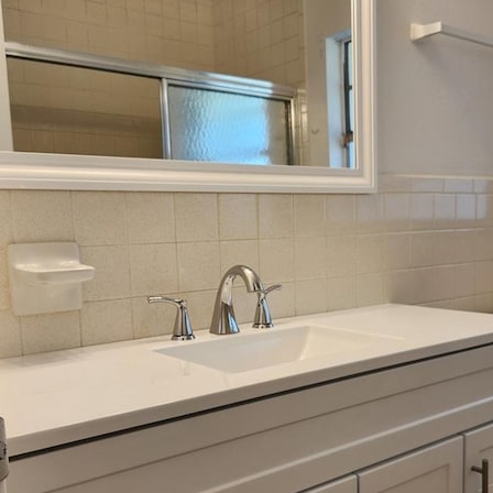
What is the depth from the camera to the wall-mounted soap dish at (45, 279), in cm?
112.6
